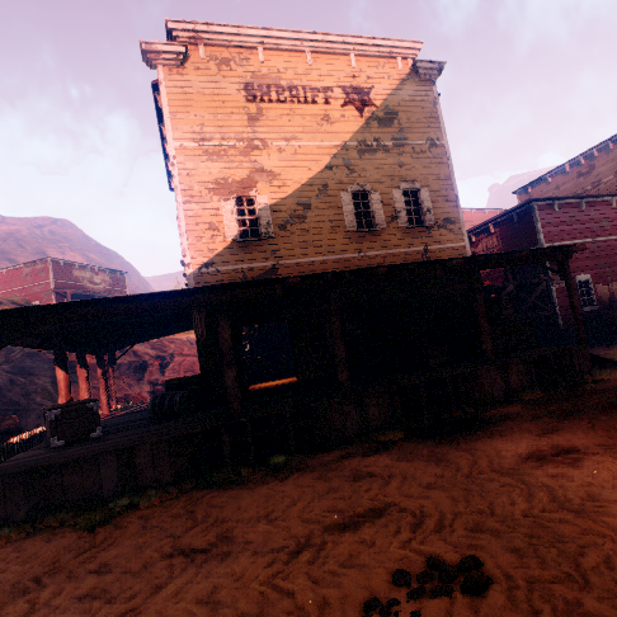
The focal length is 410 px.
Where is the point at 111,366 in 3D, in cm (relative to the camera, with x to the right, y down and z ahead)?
(-885, 258, 1884)

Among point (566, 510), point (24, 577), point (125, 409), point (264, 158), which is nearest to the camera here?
point (566, 510)

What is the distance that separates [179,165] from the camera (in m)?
12.7

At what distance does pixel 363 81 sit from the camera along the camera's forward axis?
1477 cm

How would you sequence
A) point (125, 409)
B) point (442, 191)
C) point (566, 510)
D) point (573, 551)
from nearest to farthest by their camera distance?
point (573, 551) → point (566, 510) → point (442, 191) → point (125, 409)

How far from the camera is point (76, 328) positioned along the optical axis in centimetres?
1165

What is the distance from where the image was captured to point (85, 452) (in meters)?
7.76

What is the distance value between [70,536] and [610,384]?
38.6 feet

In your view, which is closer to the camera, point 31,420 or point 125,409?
point 125,409

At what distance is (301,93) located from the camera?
14075 millimetres

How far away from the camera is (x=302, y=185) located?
1362cm

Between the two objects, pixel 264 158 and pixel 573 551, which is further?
pixel 264 158

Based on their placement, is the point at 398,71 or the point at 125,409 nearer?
the point at 398,71

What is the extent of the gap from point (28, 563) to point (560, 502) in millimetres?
6777

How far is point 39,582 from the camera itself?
4.99 metres

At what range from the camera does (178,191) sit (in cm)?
1254

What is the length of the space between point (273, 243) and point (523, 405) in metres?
8.46

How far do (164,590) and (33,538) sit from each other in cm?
374

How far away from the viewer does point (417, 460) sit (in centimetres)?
668

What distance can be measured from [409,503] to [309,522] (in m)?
1.30

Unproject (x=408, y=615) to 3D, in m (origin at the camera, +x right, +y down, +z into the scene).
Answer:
(0.77, 2.36, 3.09)

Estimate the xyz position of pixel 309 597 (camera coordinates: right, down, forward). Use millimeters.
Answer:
(13, 2538, 3579)

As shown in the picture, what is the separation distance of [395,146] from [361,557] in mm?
13865
